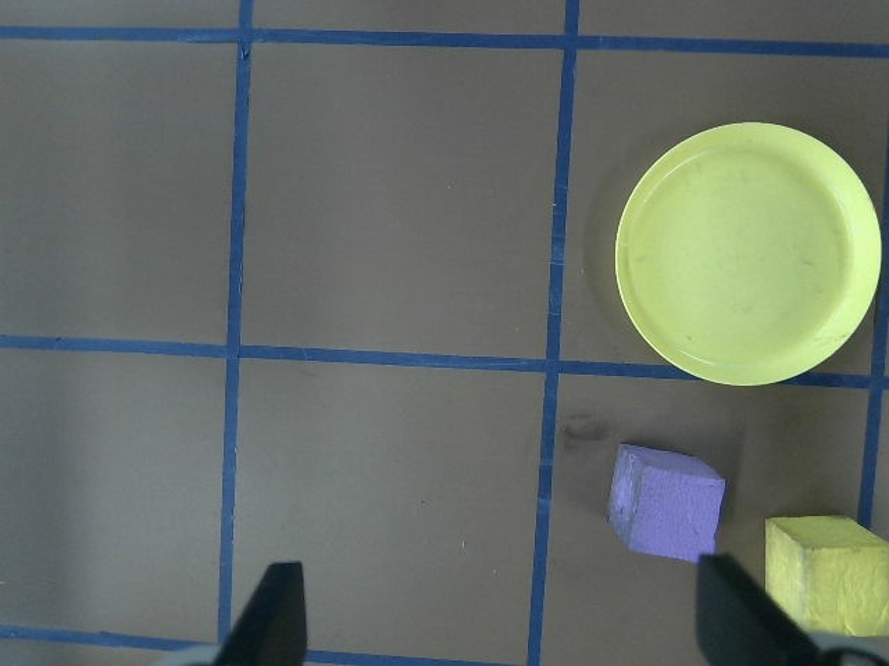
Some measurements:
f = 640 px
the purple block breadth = 7.7 centimetres
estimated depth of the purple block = 42.1 centimetres
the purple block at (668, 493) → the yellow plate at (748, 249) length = 18.8 centimetres
